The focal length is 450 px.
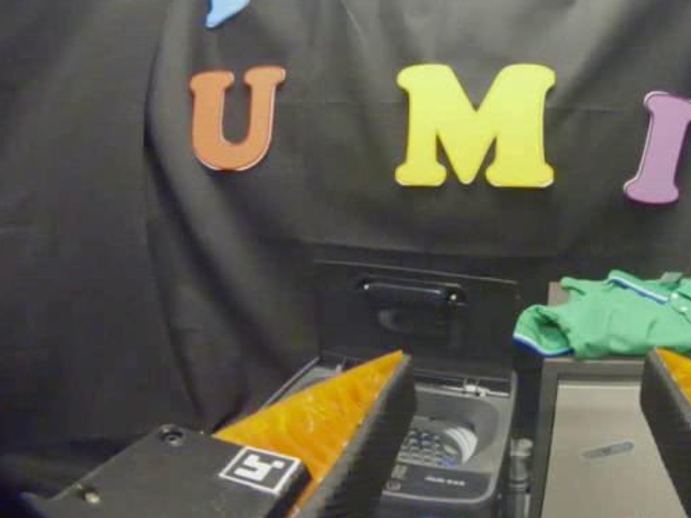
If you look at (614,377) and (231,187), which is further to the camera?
(231,187)

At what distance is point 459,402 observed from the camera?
0.70 m

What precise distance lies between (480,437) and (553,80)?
85.4 cm

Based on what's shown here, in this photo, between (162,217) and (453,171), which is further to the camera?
(162,217)

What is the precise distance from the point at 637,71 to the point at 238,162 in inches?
41.85

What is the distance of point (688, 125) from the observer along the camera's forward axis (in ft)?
2.42

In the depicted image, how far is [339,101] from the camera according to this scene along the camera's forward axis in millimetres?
1036

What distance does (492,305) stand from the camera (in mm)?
696

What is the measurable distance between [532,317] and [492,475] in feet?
1.00

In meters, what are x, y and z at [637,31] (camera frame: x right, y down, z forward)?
(0.626, -0.601, 0.720)

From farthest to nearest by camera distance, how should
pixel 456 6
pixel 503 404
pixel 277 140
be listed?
pixel 277 140, pixel 456 6, pixel 503 404

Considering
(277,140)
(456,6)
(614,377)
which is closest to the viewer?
(614,377)

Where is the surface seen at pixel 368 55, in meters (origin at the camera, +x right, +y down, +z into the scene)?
(0.021, -0.545, 0.971)

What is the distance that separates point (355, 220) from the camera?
3.590ft

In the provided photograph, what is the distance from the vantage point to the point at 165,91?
1.22m

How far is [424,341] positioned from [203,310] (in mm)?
851

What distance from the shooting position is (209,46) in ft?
3.84

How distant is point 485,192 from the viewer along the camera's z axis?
95.3 cm

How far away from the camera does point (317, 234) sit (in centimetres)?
114.7

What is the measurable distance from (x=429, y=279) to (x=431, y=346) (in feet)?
0.46

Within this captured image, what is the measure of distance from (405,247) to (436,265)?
87mm

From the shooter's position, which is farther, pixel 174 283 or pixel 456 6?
pixel 174 283

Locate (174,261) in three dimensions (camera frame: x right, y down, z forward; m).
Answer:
(-0.556, 0.035, 1.334)
